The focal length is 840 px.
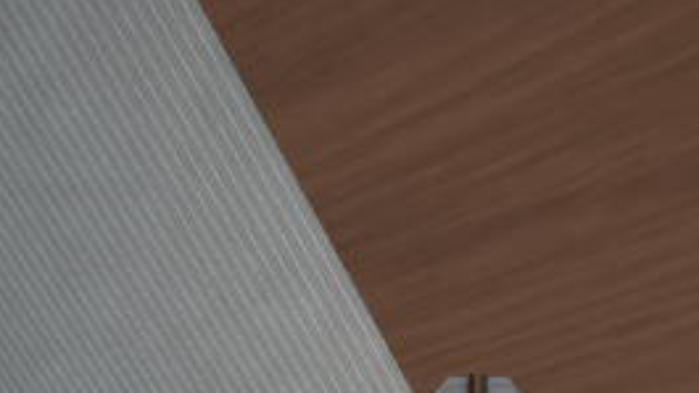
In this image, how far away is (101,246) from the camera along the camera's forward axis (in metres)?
1.597

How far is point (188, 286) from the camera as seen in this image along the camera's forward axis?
5.076 feet

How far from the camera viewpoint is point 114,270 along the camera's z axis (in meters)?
1.603

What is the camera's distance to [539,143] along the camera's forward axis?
0.349m

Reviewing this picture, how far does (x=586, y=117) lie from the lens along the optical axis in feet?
1.106

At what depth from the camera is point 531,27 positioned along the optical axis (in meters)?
0.336

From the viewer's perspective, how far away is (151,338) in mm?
1623
